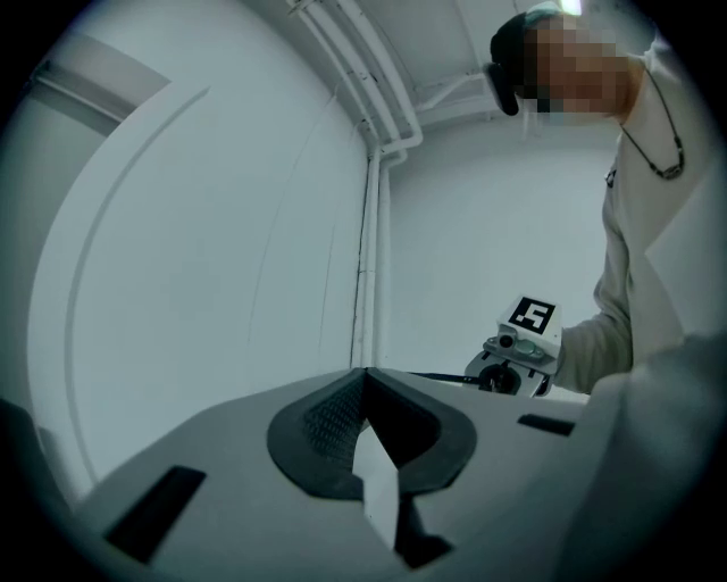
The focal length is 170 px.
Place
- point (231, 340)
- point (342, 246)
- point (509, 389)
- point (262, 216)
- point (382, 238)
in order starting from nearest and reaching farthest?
1. point (509, 389)
2. point (231, 340)
3. point (262, 216)
4. point (342, 246)
5. point (382, 238)

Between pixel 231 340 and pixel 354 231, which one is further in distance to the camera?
pixel 354 231

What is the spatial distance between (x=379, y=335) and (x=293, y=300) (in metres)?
0.564

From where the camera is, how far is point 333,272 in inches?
32.62

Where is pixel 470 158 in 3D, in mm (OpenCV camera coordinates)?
(904, -1081, 1105)

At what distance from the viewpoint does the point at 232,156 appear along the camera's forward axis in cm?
38.9

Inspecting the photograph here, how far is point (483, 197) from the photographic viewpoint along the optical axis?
3.240 feet

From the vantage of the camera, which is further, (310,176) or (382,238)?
(382,238)

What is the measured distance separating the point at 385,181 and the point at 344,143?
0.460 meters

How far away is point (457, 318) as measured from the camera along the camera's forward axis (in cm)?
89.5

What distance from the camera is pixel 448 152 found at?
48.43 inches

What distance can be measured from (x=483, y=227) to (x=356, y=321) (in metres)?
0.994

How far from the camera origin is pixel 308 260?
693mm

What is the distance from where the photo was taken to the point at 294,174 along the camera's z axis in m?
0.645

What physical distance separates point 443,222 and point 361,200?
0.603 m

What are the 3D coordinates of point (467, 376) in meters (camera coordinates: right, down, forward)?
(0.136, 0.119, 0.190)

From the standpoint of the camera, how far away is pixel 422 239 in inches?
44.62

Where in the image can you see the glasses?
(442, 375)
